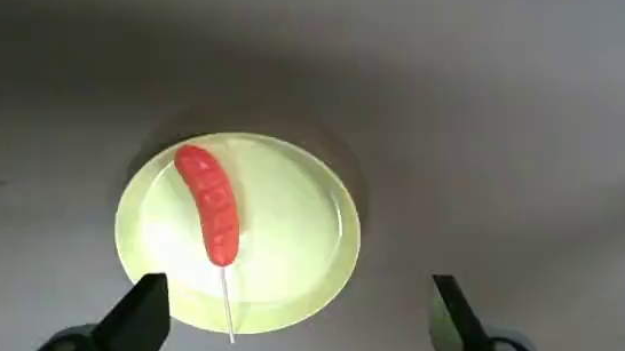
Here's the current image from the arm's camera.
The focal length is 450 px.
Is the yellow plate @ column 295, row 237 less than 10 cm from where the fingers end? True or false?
False.
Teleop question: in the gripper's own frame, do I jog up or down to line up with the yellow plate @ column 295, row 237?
Down.
